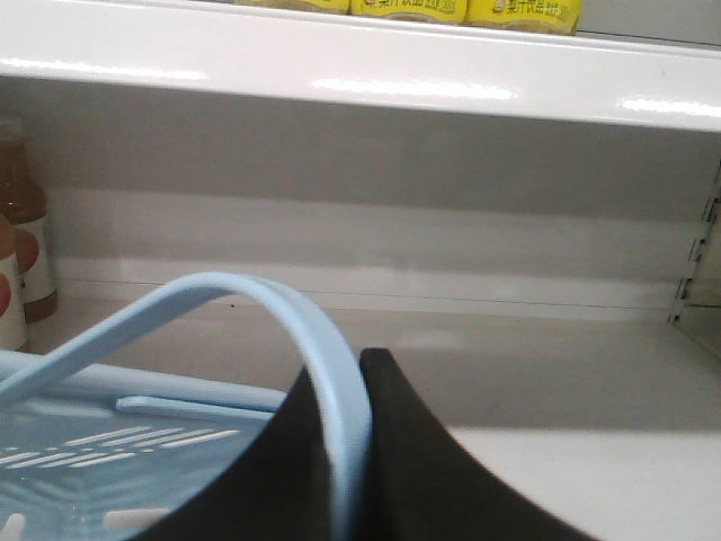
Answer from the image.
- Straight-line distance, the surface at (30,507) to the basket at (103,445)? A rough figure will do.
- Approx. 10 cm
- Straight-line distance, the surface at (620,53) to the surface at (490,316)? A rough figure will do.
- Approx. 45 cm
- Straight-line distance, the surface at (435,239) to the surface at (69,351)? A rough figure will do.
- Approx. 48 cm
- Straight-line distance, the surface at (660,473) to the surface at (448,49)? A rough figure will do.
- Approx. 38 cm
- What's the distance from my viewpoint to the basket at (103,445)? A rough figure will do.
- Approx. 25 cm
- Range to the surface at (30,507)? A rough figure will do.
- Approx. 31 cm
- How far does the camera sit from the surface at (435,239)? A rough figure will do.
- Approx. 61 cm
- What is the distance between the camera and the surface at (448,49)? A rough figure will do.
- Approx. 21 cm
